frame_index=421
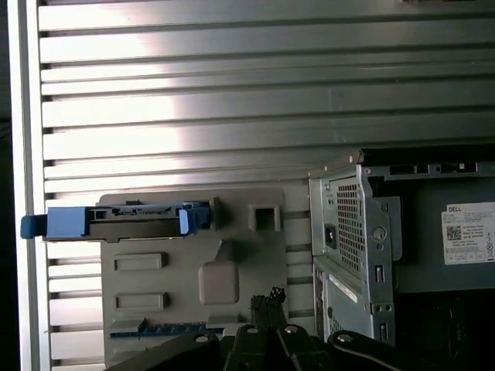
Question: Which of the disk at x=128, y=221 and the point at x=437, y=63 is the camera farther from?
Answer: The point at x=437, y=63.

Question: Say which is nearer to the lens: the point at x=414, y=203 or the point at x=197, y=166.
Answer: The point at x=414, y=203.

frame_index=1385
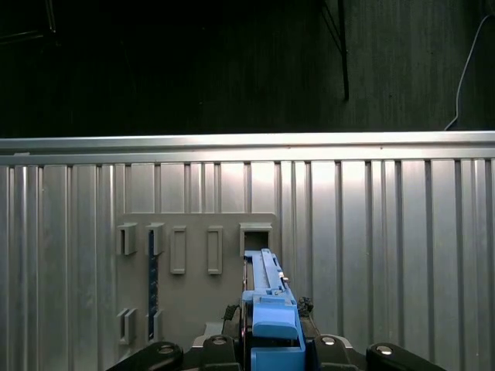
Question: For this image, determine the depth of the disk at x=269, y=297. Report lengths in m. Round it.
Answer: 0.14 meters.

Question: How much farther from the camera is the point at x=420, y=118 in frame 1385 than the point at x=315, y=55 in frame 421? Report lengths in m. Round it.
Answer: 0.81 meters.

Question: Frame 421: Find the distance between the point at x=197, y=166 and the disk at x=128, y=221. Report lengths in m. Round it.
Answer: 0.17 meters.

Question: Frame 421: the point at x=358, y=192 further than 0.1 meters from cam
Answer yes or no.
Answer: Yes.

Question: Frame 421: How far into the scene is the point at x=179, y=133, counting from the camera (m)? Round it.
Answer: 0.37 meters.

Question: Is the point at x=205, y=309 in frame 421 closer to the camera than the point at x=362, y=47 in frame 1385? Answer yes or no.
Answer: Yes.

